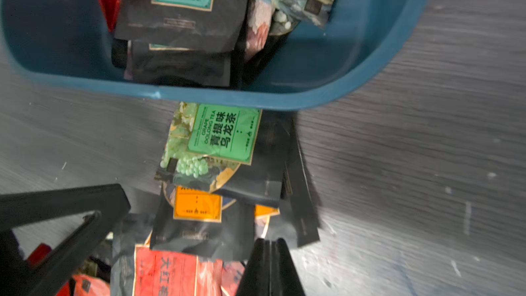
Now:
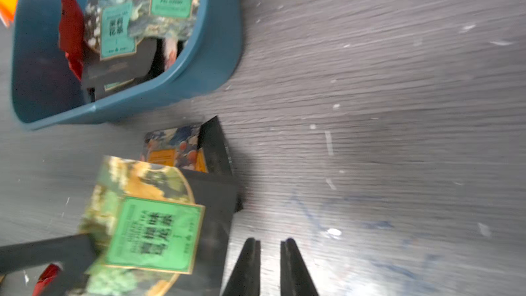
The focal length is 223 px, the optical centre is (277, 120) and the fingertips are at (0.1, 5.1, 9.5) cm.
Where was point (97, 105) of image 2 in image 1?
[162, 93]
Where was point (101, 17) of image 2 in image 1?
out of view
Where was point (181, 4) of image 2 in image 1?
out of view
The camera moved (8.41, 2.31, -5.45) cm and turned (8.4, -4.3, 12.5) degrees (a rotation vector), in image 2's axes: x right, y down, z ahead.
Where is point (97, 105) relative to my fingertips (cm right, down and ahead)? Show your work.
Match in image 1: (162, 93)
Lens distortion: small
Corrected for the turn = (162, 93) rotated by (-8.4, 4.3, -12.5) degrees = (183, 149)
Disparity in x = 183 - 97 = 86 px
Pixels from centre = 183 - 277 = -94 px
Depth = (focal length × move right - pixels from centre × move ahead) / disparity = (223 × 8.41 - (-94) × (-5.45)) / 86 = (1875.43 - 512.3) / 86 = 1363.13 / 86 = 15.9 cm
Right of the camera = (x - centre x) × depth / focal length = (97 - 277) × 15.9 / 223 = -12.8 cm
Down from the camera = (y - centre y) × depth / focal length = (105 - 120) × 15.9 / 223 = -1.1 cm
Offset = (right, down, depth) - fingertips = (-12.8, -1.1, 15.9) - (0.1, 5.1, 9.5) = (-12.9, -6.2, 6.4) cm
If I closed now, would that point be between the fingertips? no
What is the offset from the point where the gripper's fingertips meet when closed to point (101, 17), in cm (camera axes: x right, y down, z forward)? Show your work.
Match in image 1: out of view, so can't triangulate
Depth ≈ 20.5 cm
Right of the camera ≈ -16.2 cm
Down from the camera ≈ -8.9 cm
Offset = (right, down, depth) - fingertips = (-16.2, -8.9, 20.5) - (0.1, 5.1, 9.5) = (-16.3, -14.0, 11.0) cm
If I closed now, would that point be between the fingertips? no
